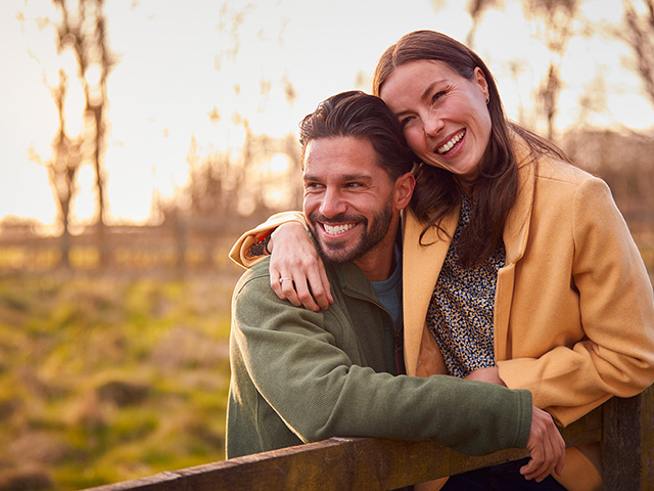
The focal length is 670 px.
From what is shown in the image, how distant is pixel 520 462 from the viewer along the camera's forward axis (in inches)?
88.2

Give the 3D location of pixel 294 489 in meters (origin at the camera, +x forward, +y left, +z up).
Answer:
(1.45, 0.07, -0.53)

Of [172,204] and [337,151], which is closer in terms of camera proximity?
[337,151]

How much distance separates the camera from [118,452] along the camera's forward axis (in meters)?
5.53

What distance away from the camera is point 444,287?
2272mm

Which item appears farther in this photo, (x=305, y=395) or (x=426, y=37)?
(x=426, y=37)

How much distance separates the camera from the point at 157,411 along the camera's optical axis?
628cm

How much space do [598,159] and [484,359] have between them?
41.9ft

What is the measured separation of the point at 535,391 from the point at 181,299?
872cm

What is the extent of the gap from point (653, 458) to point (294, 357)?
1281 millimetres

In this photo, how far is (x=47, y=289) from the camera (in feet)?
33.5

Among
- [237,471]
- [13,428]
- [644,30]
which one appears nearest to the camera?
[237,471]

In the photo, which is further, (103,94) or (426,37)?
(103,94)

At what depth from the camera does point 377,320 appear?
229 centimetres

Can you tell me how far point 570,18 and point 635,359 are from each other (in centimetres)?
827

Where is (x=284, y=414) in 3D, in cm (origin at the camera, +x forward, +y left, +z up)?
(175, 11, -44)

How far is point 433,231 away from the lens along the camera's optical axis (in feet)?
7.53

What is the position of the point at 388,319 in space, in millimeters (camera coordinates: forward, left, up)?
(2318, -215, -258)

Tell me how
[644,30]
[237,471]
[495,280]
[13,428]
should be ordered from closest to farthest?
[237,471] → [495,280] → [13,428] → [644,30]

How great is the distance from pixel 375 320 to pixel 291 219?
1.67ft

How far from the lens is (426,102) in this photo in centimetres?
230

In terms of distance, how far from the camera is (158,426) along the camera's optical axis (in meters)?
6.02

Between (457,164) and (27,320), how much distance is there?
25.7ft
